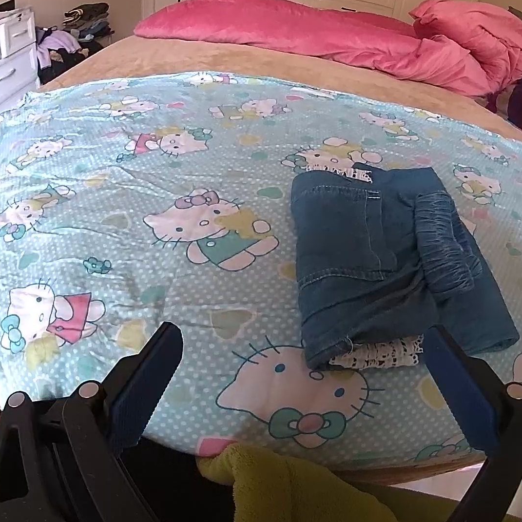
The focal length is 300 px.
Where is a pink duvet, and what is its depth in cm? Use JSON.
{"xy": [472, 49], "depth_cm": 77.0}
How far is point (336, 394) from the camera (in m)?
0.188
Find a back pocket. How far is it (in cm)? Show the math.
Pixel: (339, 230)
Opposite edges: (296, 238), (383, 229)
Size in the image = sqrt((383 - 296)^2 + (238 - 229)^2) = 87 px
True size: about 6.9 cm
Depth = focal length * true size / size in the image = 300 * 6.9 / 87 = 23.8 cm
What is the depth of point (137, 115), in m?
0.415
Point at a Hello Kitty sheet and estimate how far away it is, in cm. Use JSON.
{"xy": [106, 210], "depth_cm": 26.6}
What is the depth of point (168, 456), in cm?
14.5
